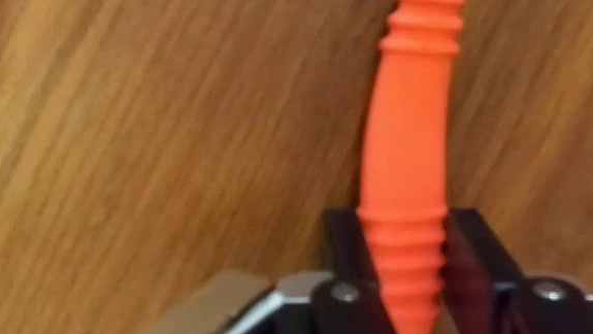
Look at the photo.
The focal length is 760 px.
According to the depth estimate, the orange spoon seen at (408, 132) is 6 inches from the camera.
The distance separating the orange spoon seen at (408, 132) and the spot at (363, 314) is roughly 2 inches.
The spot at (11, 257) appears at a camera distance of 6 inches.
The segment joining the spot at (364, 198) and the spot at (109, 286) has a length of 2 inches.
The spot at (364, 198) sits 7 inches from the camera.
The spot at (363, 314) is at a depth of 5 inches.
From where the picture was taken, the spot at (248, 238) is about 7 inches away.
